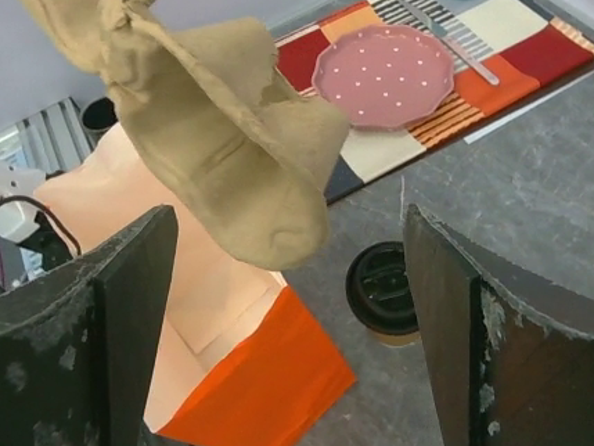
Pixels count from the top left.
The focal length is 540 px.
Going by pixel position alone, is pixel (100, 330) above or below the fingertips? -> Below.
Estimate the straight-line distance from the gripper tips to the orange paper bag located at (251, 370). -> Approximately 22.9 cm.
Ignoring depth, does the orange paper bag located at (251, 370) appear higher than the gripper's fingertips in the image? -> No.
